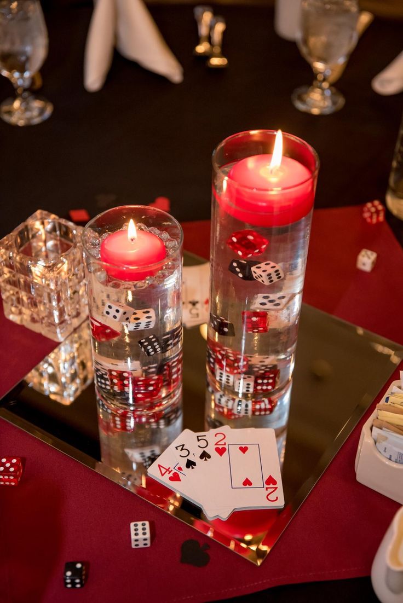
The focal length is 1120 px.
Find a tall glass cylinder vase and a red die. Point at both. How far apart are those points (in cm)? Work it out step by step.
Tall glass cylinder vase: at (256, 275), depth ≈ 99.1 cm
Red die: at (247, 243), depth ≈ 98.1 cm
Difference across the image ≈ 2.9 cm
Depth difference = 99.1 - 98.1 = 1.0 cm
Straight-line distance = √(difference across the image² + depth difference²) = √(2.9² + 1.0²) = 3.1 cm
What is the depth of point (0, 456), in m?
1.02
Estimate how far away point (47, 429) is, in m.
1.04
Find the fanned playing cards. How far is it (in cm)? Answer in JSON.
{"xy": [223, 470], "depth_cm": 100.1}
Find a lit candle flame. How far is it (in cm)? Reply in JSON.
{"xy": [277, 152], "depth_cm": 98.8}
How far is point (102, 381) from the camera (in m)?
1.04
